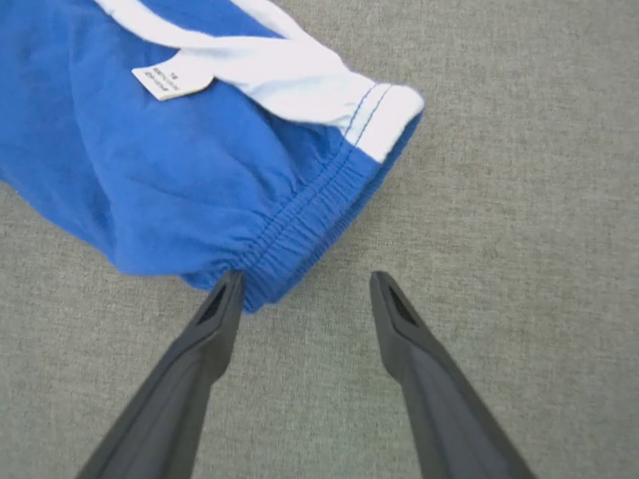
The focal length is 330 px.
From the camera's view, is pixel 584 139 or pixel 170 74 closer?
pixel 170 74

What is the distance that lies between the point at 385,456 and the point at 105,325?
0.141 meters

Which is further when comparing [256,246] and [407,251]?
[407,251]

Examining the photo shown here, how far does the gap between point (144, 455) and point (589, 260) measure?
0.183 metres

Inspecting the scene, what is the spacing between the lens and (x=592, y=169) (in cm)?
15.8

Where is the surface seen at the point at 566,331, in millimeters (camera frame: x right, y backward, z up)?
(110, -147, -41)

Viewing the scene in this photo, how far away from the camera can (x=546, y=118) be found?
16.3 cm

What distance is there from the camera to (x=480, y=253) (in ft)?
0.496

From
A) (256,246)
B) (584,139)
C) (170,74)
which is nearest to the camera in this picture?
(256,246)

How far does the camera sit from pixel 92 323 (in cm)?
15.0

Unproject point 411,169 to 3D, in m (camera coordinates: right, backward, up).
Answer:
(0.043, -0.157, 0.033)

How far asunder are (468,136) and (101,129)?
166mm

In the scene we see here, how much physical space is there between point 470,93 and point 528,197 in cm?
5.8

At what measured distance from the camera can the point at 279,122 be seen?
13.6cm

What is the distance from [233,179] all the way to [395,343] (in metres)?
0.081

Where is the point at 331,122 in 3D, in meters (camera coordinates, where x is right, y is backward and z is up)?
(0.004, -0.122, 0.044)

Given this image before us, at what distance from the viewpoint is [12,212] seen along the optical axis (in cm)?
15.5

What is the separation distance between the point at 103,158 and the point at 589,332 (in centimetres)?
22.2

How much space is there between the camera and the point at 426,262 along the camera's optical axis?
151 mm

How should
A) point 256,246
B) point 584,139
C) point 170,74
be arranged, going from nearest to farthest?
point 256,246 → point 170,74 → point 584,139

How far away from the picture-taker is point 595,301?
0.488 feet

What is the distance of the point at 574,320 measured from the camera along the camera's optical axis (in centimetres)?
14.8

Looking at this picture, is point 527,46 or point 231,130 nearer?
point 231,130
